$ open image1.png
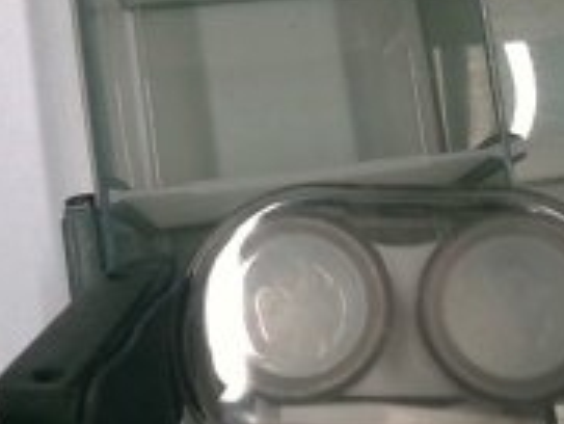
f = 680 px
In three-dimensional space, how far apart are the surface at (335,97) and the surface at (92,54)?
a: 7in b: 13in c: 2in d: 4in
c
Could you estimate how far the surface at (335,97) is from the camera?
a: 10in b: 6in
b
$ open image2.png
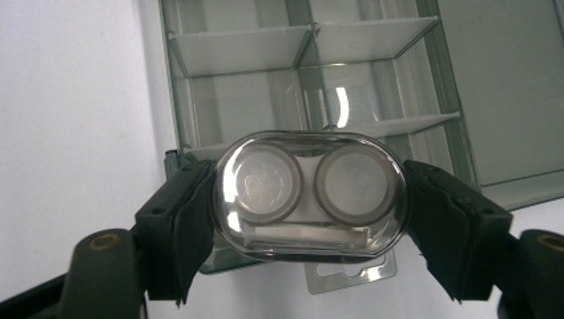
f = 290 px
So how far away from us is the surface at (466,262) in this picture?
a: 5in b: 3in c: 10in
b
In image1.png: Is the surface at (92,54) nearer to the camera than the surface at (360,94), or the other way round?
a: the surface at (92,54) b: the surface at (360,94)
a
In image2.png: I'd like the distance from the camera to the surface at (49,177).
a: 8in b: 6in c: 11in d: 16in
b
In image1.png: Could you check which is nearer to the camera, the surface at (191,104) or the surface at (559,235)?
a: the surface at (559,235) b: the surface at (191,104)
a
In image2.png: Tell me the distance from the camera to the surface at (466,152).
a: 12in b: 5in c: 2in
b
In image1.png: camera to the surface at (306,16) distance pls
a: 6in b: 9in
a
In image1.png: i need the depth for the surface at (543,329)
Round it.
3in
